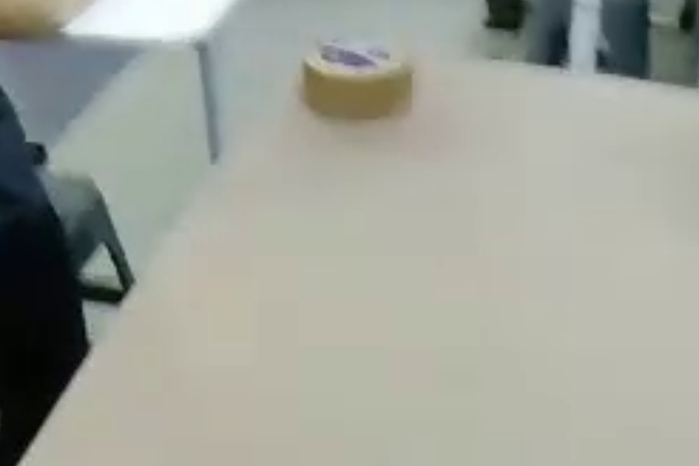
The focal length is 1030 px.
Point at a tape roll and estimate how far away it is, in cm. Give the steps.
Location: (348, 78)
Endpoints: (302, 80), (413, 80)
Apparent size = 413 - 302 = 111 px
Physical size ≈ 10.7 cm
Distance = focal length * physical size / apparent size = 1030 * 10.7 / 111 = 99.3 cm
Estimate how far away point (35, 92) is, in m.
2.920
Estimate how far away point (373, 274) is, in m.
0.797
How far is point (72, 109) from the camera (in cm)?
281.2
